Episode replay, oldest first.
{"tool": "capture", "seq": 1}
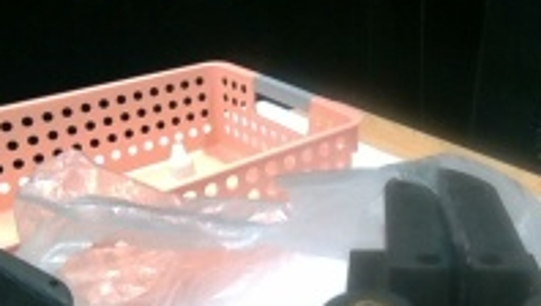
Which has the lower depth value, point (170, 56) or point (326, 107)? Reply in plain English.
Of point (170, 56) and point (326, 107), the one in front from the camera's view is point (326, 107).
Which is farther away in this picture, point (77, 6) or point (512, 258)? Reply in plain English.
Comparing point (77, 6) with point (512, 258), the object at greater depth is point (77, 6).
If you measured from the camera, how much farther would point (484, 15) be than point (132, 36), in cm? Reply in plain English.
The extra depth of point (484, 15) over point (132, 36) is 38.6 centimetres.
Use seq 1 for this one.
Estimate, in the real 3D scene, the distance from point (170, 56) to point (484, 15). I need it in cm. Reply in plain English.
The direct distance between point (170, 56) and point (484, 15) works out to 82.0 centimetres.
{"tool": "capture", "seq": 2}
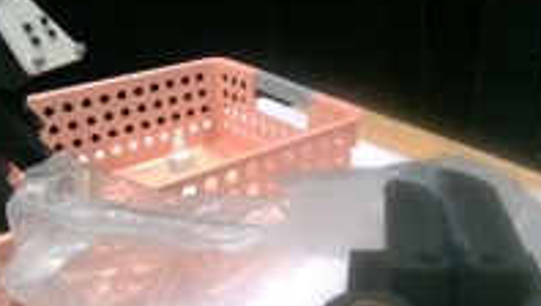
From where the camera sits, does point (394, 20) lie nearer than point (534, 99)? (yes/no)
Yes
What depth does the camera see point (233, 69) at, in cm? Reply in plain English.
Point (233, 69) has a depth from the camera of 56.9 centimetres.
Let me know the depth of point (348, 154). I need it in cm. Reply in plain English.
From the lens, point (348, 154) is about 44.8 centimetres away.
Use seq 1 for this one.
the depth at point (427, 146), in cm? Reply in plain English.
The depth of point (427, 146) is 60.1 centimetres.
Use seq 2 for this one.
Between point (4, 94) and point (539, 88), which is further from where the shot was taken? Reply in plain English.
For point (539, 88) versus point (4, 94), the deeper object is point (539, 88).
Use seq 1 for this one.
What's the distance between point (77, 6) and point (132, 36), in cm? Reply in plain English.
Taking depth into account, point (77, 6) and point (132, 36) are 10.6 centimetres apart.
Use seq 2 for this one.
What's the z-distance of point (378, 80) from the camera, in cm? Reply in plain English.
From where the picture was taken, point (378, 80) is about 156.2 centimetres away.
